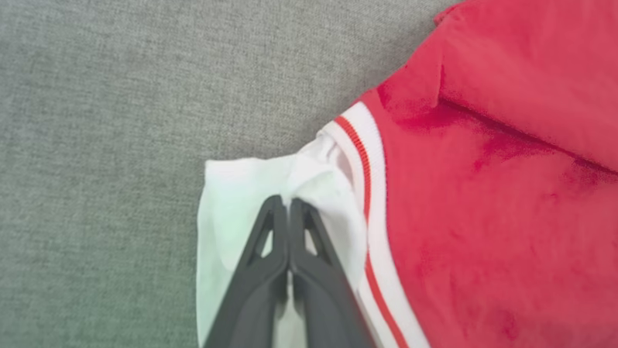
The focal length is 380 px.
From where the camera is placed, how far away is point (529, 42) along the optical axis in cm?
18.7

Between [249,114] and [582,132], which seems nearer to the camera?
[249,114]

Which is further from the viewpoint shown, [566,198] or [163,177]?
[566,198]

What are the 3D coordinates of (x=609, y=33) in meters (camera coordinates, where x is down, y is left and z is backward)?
(-0.077, -0.166, -0.205)

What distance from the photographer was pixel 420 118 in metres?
0.159

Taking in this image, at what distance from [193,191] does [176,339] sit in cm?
4.8

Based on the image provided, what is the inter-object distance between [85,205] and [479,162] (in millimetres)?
154

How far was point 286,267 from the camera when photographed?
3.03 inches

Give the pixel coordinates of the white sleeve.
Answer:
(242, 199)

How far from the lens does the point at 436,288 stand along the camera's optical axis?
0.492 feet

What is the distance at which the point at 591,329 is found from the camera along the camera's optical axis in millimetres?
173

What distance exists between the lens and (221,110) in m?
0.138

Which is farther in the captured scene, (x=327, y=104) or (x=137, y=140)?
(x=327, y=104)

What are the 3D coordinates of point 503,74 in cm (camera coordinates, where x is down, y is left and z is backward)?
(-4.5, -8.8, -17.2)

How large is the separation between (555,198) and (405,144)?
84 millimetres

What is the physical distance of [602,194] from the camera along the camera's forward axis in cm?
19.3

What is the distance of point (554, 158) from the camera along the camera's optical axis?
184 millimetres
